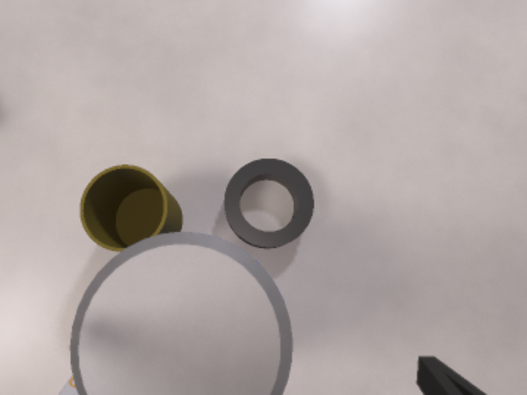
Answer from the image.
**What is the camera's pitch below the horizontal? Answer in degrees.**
80°

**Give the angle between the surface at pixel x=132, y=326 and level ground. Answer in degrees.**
0°

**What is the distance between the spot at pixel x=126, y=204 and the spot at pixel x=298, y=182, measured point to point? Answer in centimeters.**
9.9 cm

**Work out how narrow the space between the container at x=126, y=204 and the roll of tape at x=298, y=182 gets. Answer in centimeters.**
2.5 cm

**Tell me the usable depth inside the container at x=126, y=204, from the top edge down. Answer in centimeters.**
5.3 cm

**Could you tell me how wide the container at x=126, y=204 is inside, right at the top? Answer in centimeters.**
3.7 cm

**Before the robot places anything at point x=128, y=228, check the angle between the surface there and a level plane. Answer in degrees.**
0°

